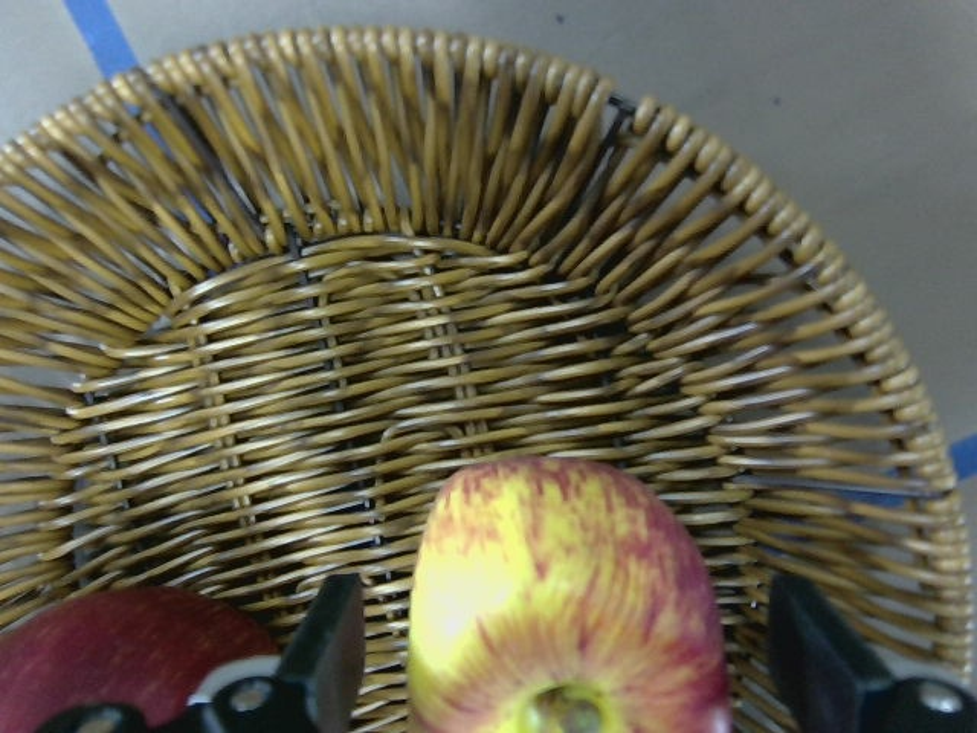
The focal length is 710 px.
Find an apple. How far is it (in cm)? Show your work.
Location: (564, 613)
Opposite edges: (412, 595), (713, 595)
Size in the image = 713 − 412 = 301 px
True size ≈ 5.4 cm
Distance = focal length × true size / size in the image = 710 × 5.4 / 301 = 12.7 cm
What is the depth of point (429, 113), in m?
0.15
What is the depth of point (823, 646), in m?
0.12
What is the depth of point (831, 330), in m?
0.14
